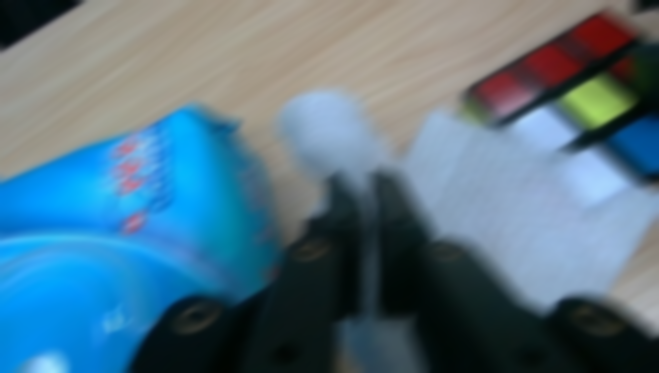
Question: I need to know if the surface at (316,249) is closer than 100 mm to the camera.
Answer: Yes

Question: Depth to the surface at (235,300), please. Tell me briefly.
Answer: That's 106 mm.

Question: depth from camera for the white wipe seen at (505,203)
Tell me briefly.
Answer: 91 mm or so.

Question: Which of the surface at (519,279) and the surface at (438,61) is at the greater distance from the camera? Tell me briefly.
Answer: The surface at (438,61) lies farther out.

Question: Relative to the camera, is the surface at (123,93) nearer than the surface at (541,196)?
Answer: No

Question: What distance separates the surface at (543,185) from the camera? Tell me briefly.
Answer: Close to 90 mm.

